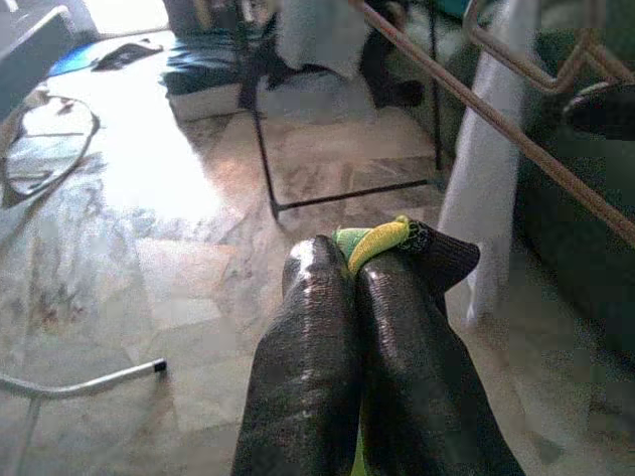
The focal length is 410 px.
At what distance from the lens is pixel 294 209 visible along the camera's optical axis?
1.31 meters

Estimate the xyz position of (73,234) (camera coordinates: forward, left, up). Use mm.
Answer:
(1303, 775, 10)

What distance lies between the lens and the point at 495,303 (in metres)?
0.99

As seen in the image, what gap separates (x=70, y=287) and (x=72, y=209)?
385mm

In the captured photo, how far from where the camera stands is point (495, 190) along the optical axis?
27.09 inches

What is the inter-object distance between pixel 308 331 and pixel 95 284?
48.96 inches

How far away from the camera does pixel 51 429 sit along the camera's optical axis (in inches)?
33.73

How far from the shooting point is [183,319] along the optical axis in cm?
102.7

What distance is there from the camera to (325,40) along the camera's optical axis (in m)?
0.59

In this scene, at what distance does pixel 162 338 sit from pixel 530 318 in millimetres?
878

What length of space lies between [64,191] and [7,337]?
2.083ft

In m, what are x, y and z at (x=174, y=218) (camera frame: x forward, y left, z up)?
(1.328, 0.462, 0.063)

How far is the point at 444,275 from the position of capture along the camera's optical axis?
0.09 metres

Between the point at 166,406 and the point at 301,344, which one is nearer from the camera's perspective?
the point at 301,344

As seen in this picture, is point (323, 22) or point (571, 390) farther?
point (571, 390)

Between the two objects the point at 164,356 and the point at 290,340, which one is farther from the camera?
the point at 164,356

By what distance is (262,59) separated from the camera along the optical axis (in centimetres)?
64.4
